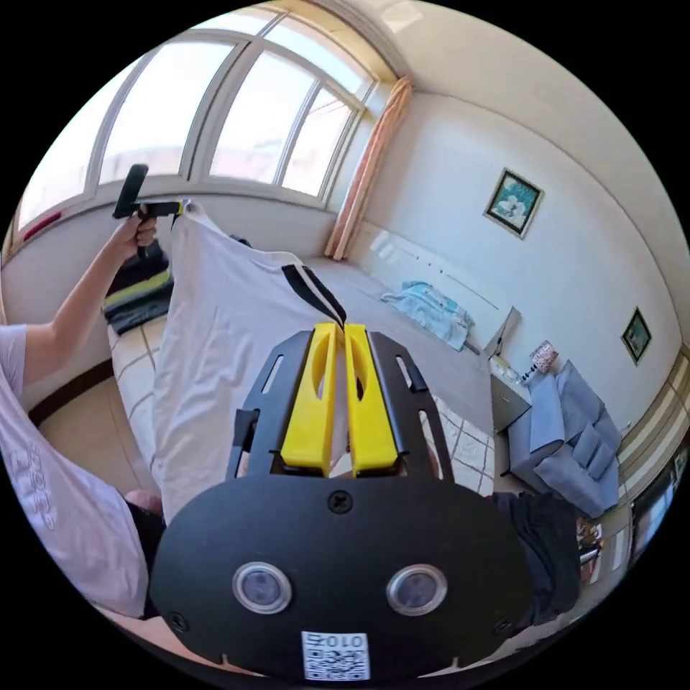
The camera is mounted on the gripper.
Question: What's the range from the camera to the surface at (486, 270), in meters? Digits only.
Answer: 1.874

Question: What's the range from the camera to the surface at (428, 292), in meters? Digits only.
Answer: 2.118

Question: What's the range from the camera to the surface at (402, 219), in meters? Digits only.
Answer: 2.161

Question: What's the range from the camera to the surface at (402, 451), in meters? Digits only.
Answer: 0.062

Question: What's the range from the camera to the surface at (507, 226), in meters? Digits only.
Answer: 1.523

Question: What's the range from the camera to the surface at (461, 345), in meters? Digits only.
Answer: 1.871

